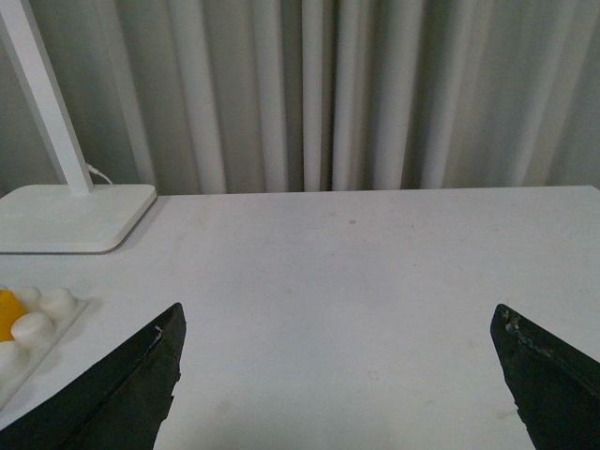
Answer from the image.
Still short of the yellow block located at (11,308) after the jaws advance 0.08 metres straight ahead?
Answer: Yep.
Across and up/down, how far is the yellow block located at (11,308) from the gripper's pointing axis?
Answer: 24.4 centimetres left; 13.7 centimetres down.
